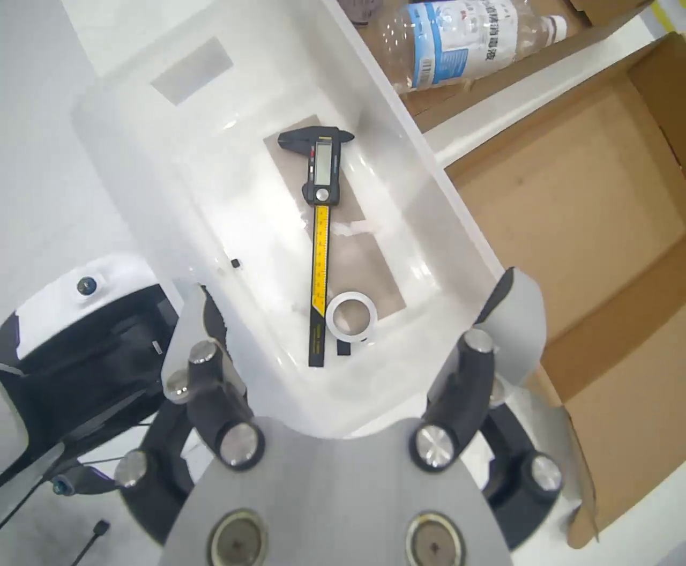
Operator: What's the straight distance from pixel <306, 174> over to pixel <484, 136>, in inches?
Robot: About 7.3 in
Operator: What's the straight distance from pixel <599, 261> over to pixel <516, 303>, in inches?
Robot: About 11.0 in
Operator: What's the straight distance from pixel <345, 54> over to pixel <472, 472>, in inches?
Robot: About 16.0 in
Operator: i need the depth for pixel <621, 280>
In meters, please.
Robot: About 0.260 m
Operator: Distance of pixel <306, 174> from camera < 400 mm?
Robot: Yes
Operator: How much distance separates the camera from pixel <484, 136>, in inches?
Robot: About 10.1 in
